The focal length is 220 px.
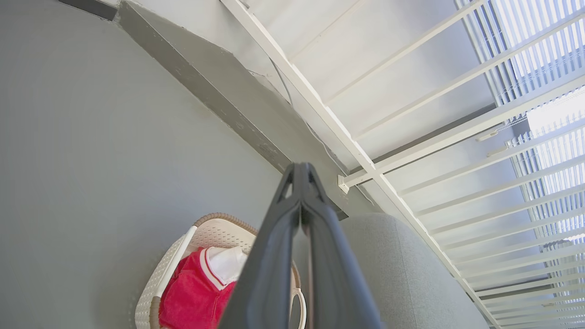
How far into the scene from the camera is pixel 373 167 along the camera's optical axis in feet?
3.13

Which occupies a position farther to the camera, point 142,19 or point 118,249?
point 142,19

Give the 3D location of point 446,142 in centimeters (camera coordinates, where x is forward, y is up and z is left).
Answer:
(84.6, 5.5, -60.1)

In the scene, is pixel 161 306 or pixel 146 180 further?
pixel 146 180

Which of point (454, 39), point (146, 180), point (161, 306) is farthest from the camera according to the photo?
point (454, 39)

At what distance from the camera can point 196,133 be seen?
2.107 feet

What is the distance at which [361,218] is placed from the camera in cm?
70.4

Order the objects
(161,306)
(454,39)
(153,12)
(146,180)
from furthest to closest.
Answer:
(454,39) > (153,12) > (146,180) > (161,306)

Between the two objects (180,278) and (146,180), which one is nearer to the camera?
(180,278)

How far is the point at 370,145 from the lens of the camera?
112.0 cm

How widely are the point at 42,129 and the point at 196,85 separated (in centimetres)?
38.0

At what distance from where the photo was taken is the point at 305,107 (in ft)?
3.36

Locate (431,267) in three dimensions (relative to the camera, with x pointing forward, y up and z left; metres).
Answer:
(0.606, -0.308, -0.393)

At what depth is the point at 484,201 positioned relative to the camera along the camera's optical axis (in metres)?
1.03

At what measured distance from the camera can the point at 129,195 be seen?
1.463 feet

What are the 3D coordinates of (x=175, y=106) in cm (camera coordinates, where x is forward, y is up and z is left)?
(62.7, 14.2, 32.6)

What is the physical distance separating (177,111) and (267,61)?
1.454 feet

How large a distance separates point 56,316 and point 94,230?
132 mm

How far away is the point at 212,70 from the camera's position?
70.3cm

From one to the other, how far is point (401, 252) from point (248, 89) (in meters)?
0.71

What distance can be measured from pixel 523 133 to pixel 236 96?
43.85 inches

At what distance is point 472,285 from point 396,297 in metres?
1.40

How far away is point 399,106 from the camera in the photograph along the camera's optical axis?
3.190 ft
